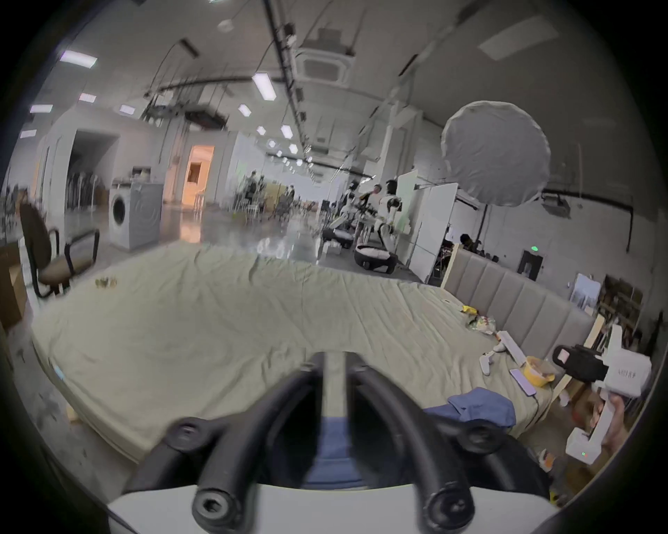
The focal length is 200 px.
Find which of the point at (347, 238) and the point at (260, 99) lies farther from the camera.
My answer is the point at (260, 99).
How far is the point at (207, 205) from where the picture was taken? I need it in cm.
575 cm.
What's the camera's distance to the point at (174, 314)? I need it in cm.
Somewhere near 45 cm.
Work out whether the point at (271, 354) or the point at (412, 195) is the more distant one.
It's the point at (412, 195).
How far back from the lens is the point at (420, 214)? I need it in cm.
It's 375 cm away.
